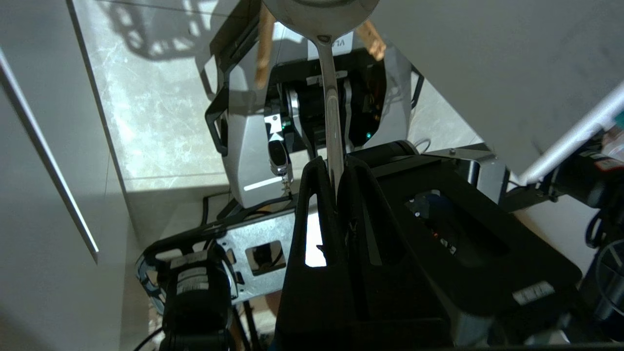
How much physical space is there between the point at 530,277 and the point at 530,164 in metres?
0.170

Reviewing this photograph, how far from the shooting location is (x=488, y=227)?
15.06 inches

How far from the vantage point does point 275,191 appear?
0.993 meters

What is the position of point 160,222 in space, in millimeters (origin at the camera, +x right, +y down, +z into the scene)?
(-629, 181, 1322)

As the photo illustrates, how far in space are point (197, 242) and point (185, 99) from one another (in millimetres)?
639

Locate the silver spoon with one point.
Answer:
[329,88]

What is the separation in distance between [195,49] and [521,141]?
33.61 inches

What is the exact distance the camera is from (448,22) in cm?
24.2

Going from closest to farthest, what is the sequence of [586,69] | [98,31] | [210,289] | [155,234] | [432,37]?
[586,69], [432,37], [210,289], [98,31], [155,234]

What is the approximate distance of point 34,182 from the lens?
0.420 meters

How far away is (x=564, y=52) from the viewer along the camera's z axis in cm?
17.0

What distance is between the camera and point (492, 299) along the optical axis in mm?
291

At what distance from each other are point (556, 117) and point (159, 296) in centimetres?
50.1

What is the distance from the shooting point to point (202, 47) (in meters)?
0.853

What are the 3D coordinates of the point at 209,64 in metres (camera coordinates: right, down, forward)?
(-0.286, -0.320, 0.892)

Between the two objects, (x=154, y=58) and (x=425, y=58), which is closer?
(x=425, y=58)

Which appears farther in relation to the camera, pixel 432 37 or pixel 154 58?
pixel 154 58

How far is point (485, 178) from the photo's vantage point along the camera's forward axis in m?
0.497
